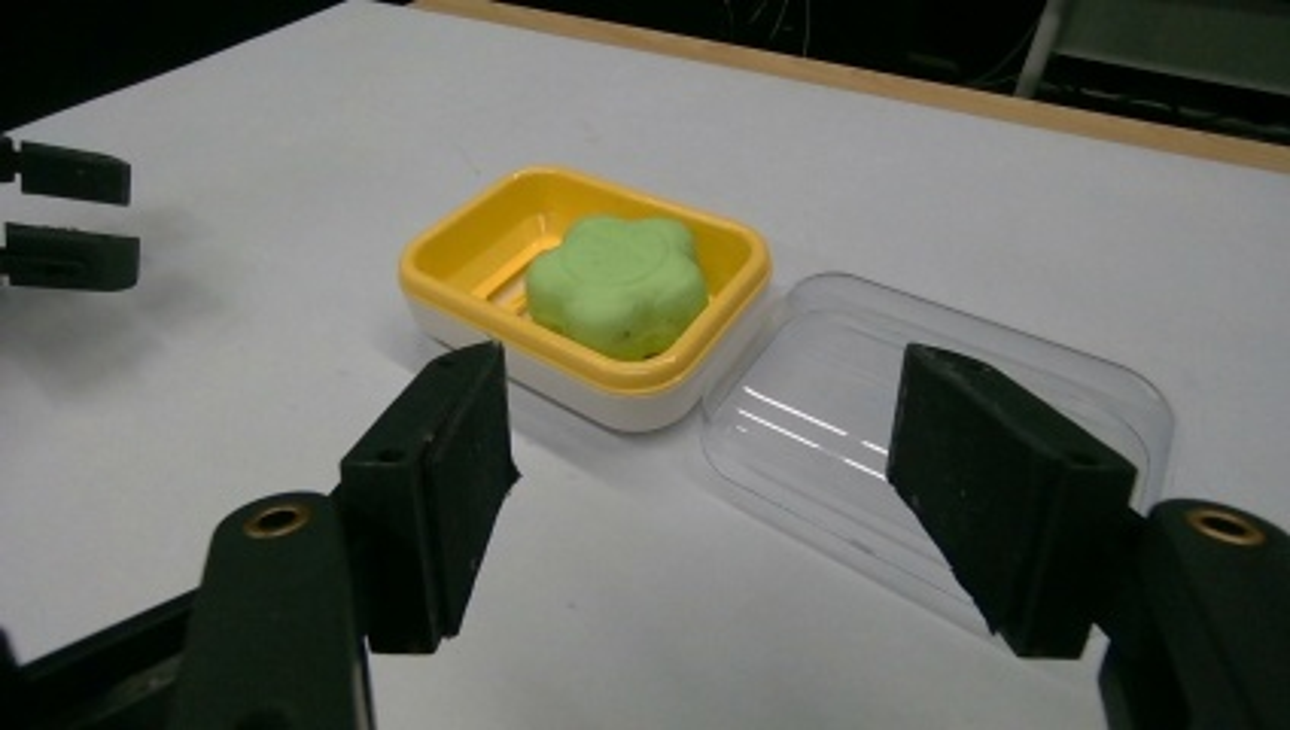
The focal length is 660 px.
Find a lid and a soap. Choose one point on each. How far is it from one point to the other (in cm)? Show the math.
Lid: at (844, 384), depth: about 24.3 cm
Soap: at (616, 284), depth: about 22.3 cm
Offset in the image plane: about 9.0 cm
Depth offset = 24.3 - 22.3 = 2.0 cm
Straight-line distance = sqrt(offset in the image plane^2 + depth offset^2) = sqrt(9.0^2 + 2.0^2) = 9.2 cm
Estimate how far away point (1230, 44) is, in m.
1.285
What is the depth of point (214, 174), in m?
0.389
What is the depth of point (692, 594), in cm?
19.3
